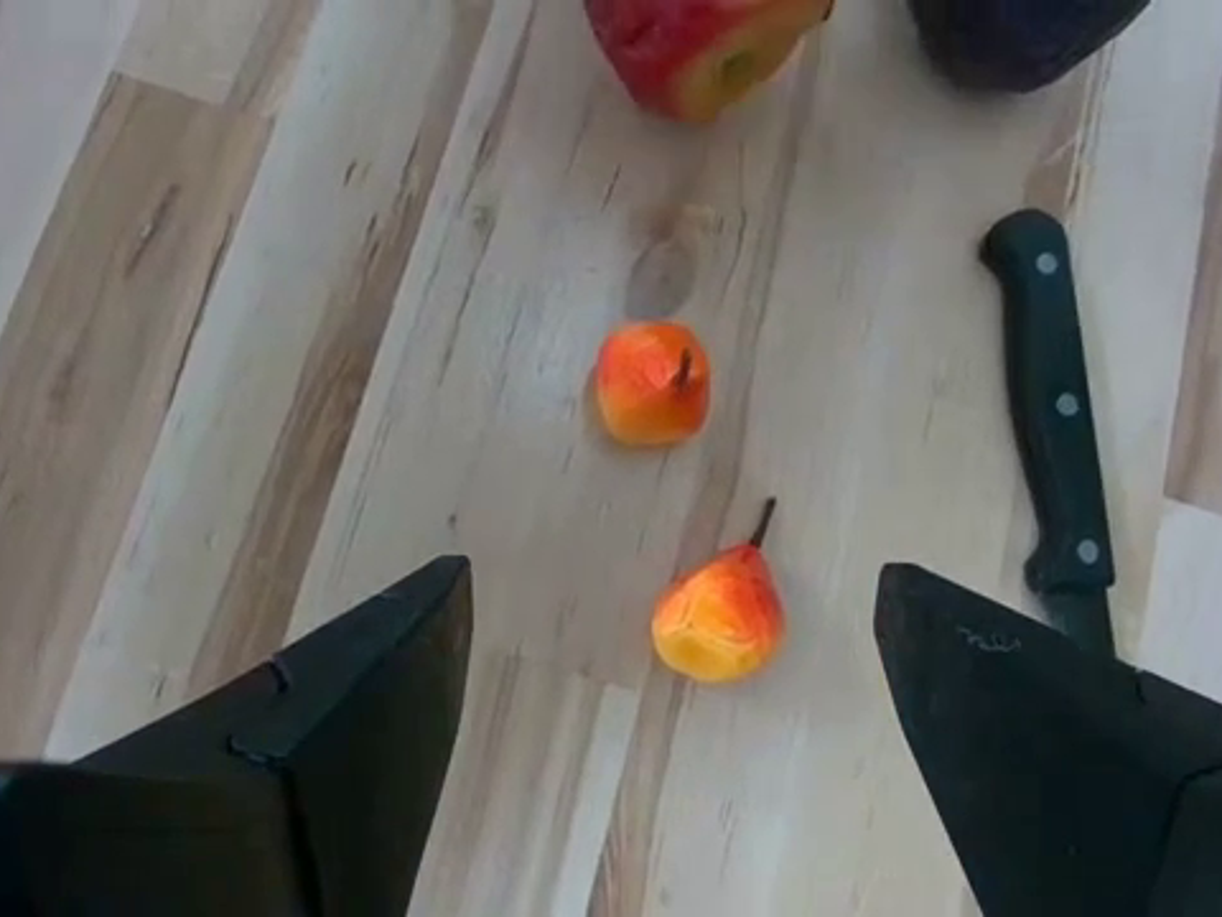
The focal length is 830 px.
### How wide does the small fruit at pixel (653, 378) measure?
1 in

